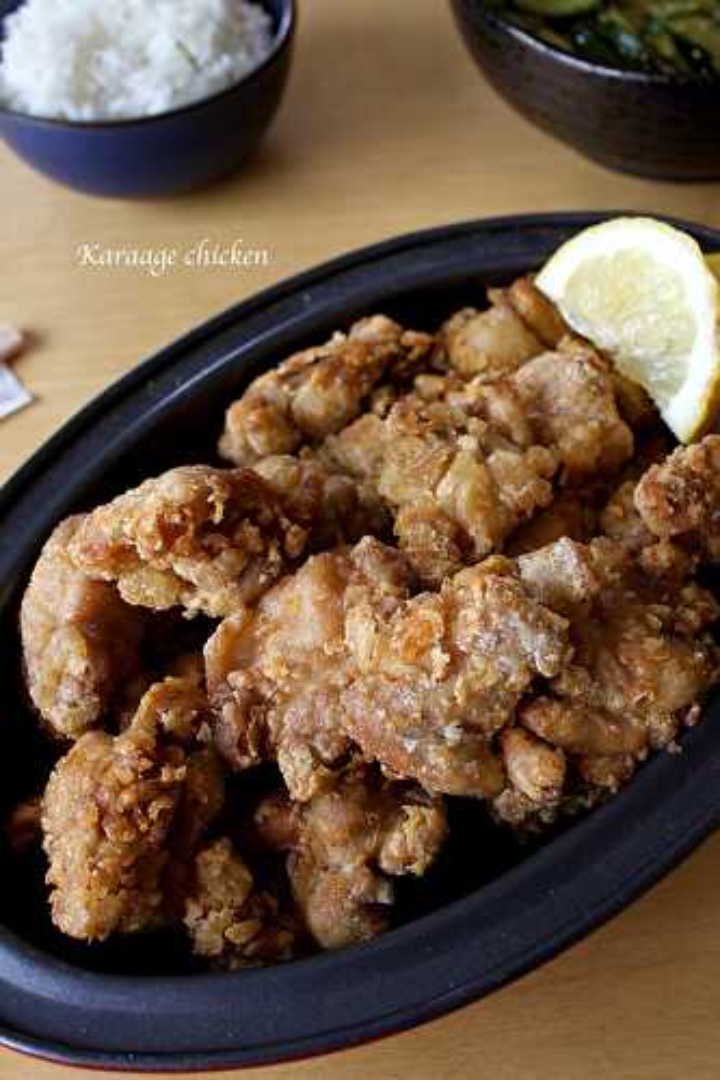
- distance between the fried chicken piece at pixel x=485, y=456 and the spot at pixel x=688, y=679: 81 mm.
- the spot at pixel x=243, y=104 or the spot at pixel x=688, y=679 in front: The spot at pixel x=688, y=679.
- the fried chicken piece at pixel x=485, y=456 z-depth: 504 mm.
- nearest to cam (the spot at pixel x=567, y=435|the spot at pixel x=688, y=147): The spot at pixel x=567, y=435.
